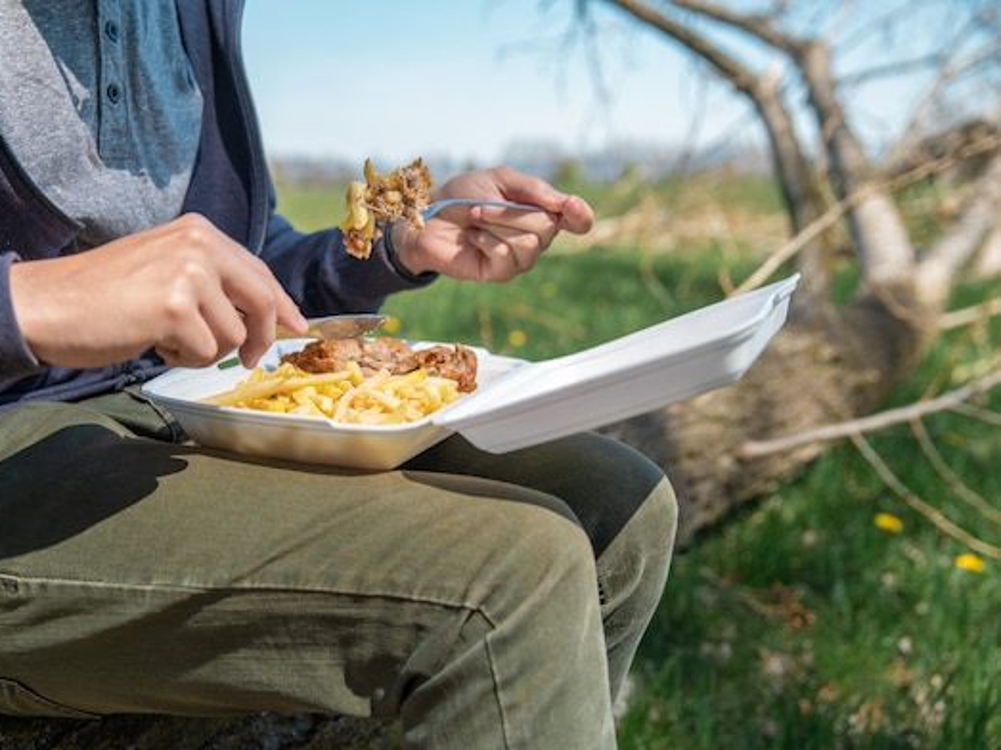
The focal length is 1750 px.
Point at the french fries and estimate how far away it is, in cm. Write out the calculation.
Location: (341, 395)
Edge pixels: (205, 398), (458, 397)
Span in pixels = sqrt((458 - 205)^2 + (398 - 397)^2) = 253 px
True span: about 16.1 cm
Depth = focal length * true span / span in pixels = 1750 * 16.1 / 253 = 111.4 cm
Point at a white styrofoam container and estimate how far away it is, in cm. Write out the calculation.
Location: (500, 391)
Edge pixels: (196, 437), (776, 333)
Span in pixels = sqrt((776 - 196)^2 + (437 - 333)^2) = 589 px
True span: about 33.9 cm
Depth = focal length * true span / span in pixels = 1750 * 33.9 / 589 = 100.7 cm
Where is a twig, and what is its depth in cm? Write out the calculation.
Location: (921, 504)
Edge pixels: (852, 442), (1000, 557)
Span in pixels = sqrt((1000 - 852)^2 + (557 - 442)^2) = 187 px
True span: about 21.0 cm
Depth = focal length * true span / span in pixels = 1750 * 21.0 / 187 = 196.5 cm
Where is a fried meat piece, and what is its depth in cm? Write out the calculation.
Location: (389, 358)
Edge pixels: (282, 356), (475, 366)
Span in pixels = sqrt((475 - 282)^2 + (366 - 356)^2) = 193 px
True span: about 13.1 cm
Depth = focal length * true span / span in pixels = 1750 * 13.1 / 193 = 118.8 cm
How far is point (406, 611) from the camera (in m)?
0.974
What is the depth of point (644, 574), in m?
1.154
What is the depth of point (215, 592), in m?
1.002
